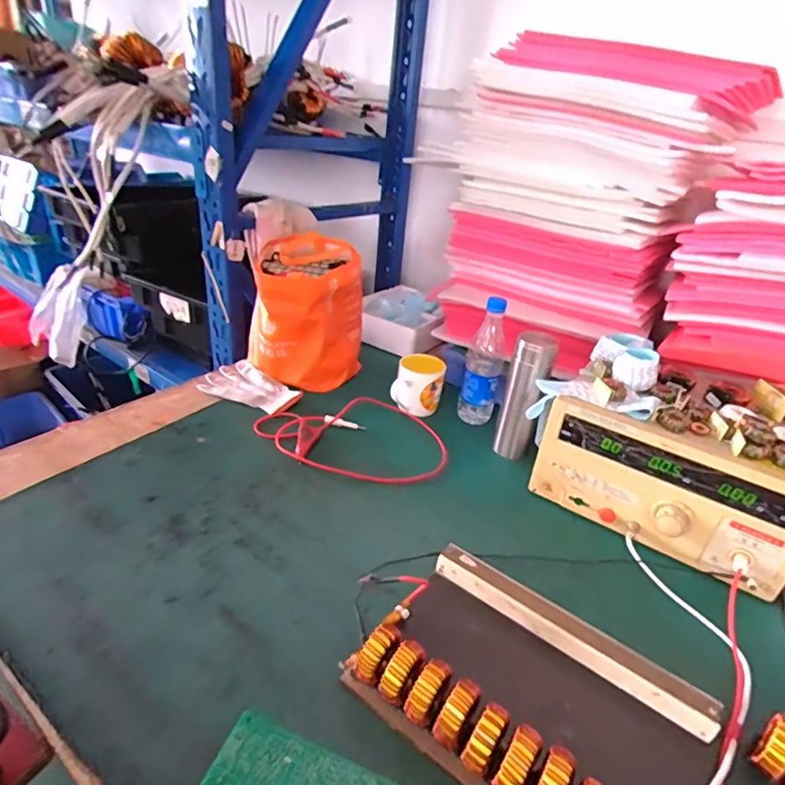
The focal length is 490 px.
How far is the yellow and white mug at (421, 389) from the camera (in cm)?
90.1
